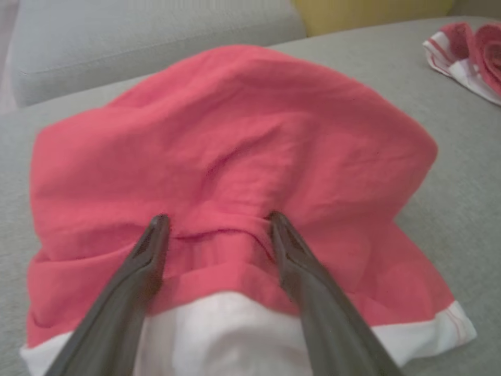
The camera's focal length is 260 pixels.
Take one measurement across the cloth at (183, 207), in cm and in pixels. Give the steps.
Real size ≈ 16.0 cm
Opposite edges: (32, 211), (405, 202)
Size in the image = sqrt((405 - 32)^2 + (211 - 202)^2) = 373 px
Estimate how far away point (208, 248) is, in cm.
9.6
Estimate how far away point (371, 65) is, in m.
0.265
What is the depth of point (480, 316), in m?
0.129
